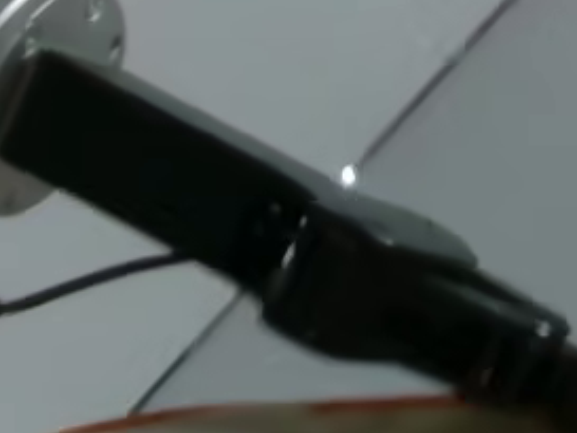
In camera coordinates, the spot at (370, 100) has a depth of 0.872 meters.
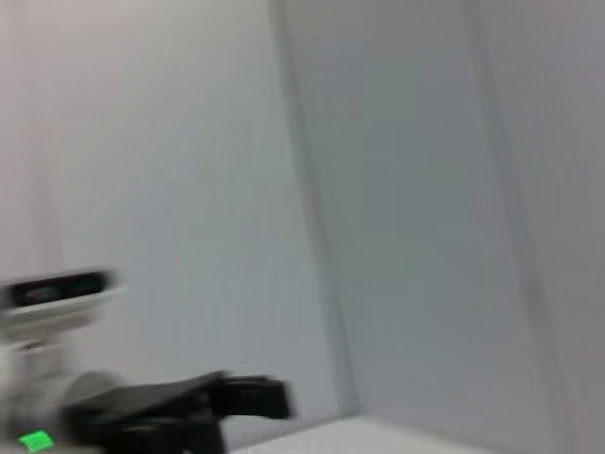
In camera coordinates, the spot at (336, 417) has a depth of 0.943 meters.
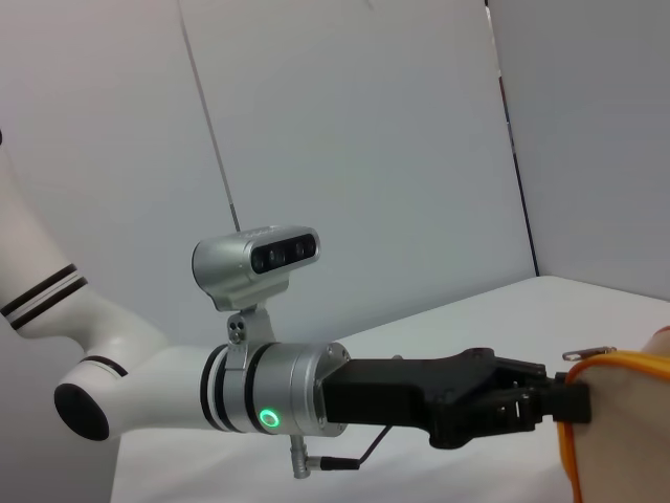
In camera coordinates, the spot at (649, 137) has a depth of 0.687 meters.
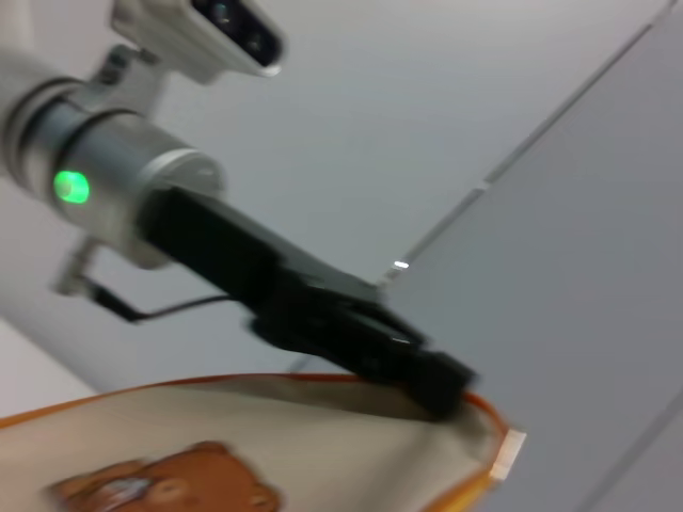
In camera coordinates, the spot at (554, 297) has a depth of 0.701 meters.
